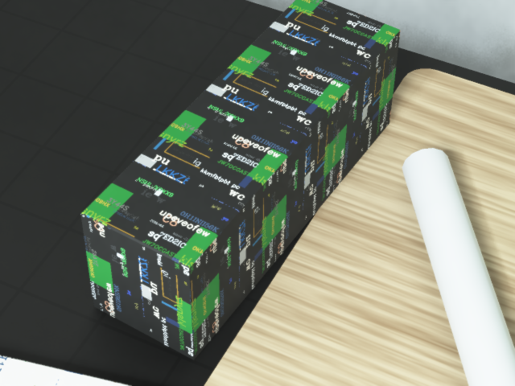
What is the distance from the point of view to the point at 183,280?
1.754ft

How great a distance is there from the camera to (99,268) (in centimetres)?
56.9

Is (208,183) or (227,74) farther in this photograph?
(227,74)

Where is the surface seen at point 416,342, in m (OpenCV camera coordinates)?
(0.075, 0.071, 0.583)

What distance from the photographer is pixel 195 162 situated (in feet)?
1.866

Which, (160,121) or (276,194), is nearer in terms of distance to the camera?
(276,194)

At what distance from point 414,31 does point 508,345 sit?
0.601m

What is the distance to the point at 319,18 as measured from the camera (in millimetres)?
643

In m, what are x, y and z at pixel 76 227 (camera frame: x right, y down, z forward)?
(-0.093, 0.018, 0.632)

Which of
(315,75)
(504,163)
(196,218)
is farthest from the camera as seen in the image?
(504,163)

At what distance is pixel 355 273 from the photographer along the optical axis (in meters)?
0.612

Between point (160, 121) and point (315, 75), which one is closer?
point (315, 75)

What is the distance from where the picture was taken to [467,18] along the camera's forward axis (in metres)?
1.077

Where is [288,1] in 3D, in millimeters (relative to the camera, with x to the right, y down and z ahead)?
(29, -180, 1158)

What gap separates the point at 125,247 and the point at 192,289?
1.39 inches

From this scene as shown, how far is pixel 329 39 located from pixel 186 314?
6.69 inches

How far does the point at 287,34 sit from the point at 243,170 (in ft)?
0.329

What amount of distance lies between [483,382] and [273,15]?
0.299 meters

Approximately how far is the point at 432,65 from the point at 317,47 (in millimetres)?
119

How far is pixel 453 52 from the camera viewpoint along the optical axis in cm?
111.0

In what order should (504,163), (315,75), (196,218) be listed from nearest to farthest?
(196,218), (315,75), (504,163)

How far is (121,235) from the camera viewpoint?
540mm

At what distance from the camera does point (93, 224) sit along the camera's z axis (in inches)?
21.53
